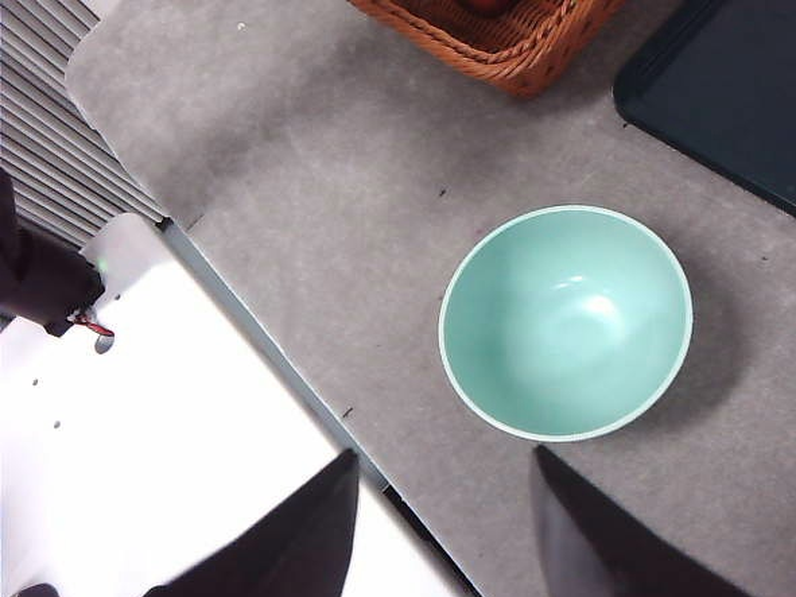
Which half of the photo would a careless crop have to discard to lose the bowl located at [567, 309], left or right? right
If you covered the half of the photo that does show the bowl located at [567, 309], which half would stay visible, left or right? left
